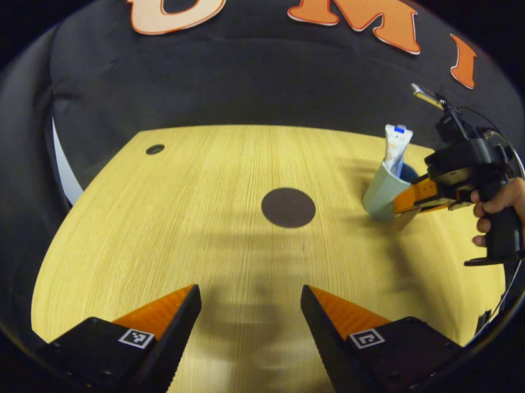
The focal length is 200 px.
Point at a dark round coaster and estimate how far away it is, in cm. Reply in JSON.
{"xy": [288, 205], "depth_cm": 32.2}
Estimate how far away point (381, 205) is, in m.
0.27
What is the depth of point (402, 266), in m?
0.23
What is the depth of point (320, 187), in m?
0.36
